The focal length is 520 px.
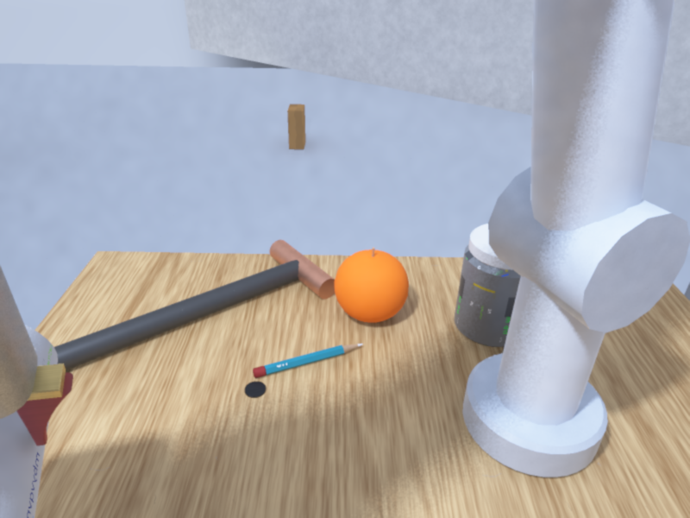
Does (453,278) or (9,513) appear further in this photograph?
(453,278)

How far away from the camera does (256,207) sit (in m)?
2.292

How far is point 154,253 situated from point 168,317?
0.175 m

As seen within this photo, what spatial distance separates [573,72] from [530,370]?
21.8cm

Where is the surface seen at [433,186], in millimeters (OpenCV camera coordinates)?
(426, -347, 2515)

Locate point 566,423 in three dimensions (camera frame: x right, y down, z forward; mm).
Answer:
(174, 129, 410)

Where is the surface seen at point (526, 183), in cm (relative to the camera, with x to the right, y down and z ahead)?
(12.4, -5.2, 35.8)

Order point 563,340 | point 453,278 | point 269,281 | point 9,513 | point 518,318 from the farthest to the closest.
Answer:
point 453,278
point 269,281
point 518,318
point 563,340
point 9,513

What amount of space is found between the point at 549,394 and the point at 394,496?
13.9 centimetres

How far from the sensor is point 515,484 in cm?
40.3

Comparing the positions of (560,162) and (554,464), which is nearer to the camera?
(560,162)

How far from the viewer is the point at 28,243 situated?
199.5cm

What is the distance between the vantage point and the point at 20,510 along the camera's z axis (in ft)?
0.763

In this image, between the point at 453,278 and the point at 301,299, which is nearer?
the point at 301,299

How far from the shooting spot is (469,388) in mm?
444

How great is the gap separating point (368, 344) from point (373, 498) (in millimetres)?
173

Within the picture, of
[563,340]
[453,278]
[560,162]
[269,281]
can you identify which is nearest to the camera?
[560,162]

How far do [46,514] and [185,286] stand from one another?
0.951 ft

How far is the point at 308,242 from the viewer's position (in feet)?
6.698

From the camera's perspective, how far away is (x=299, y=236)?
81.72 inches

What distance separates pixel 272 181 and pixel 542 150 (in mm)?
2298

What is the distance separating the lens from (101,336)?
0.505 meters

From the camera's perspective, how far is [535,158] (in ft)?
1.040
